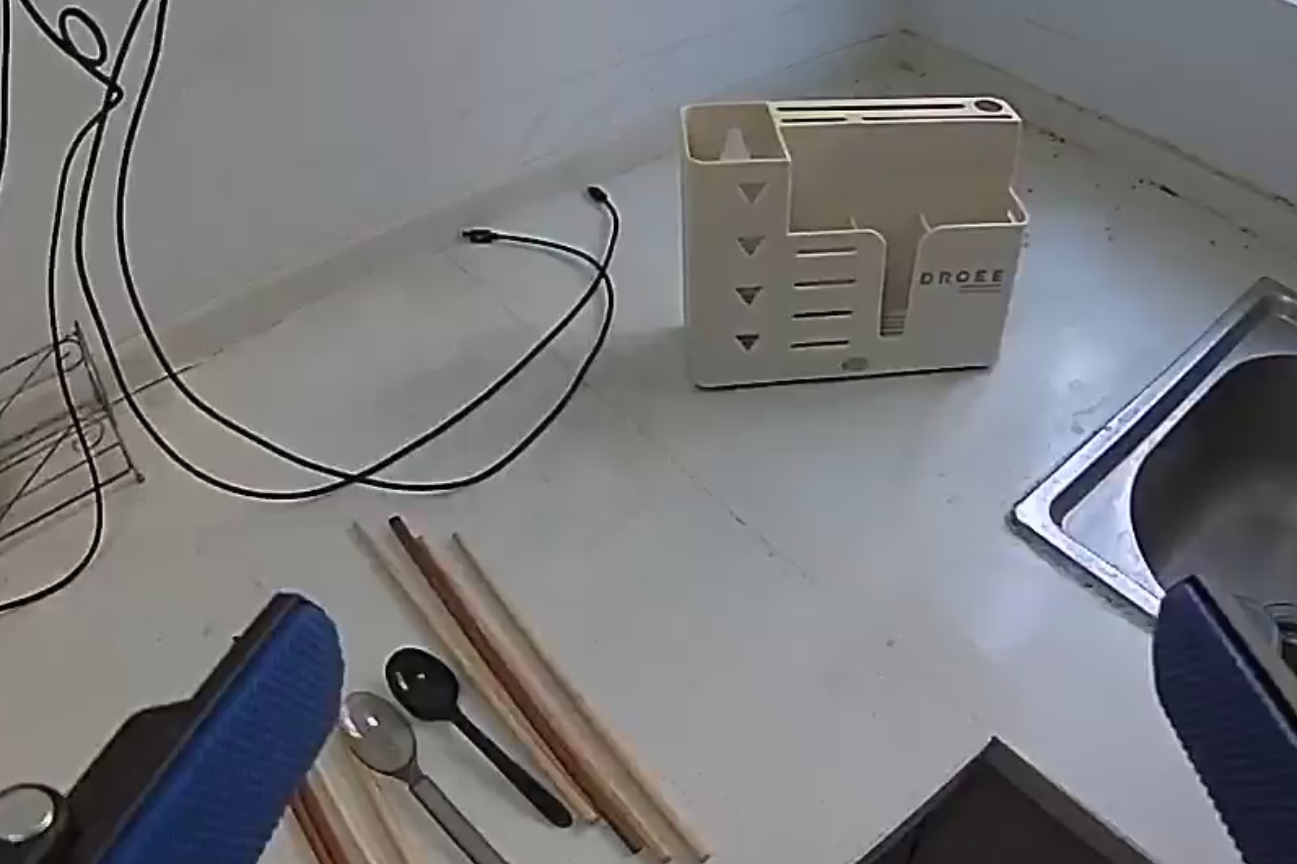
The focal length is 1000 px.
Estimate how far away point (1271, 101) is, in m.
0.775
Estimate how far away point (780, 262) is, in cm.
59.8
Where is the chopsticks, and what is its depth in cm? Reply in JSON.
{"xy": [539, 682], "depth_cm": 48.1}
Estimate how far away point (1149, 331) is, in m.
0.713
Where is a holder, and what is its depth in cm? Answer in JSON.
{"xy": [848, 243], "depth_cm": 59.4}
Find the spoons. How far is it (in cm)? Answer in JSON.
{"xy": [464, 829], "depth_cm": 40.9}
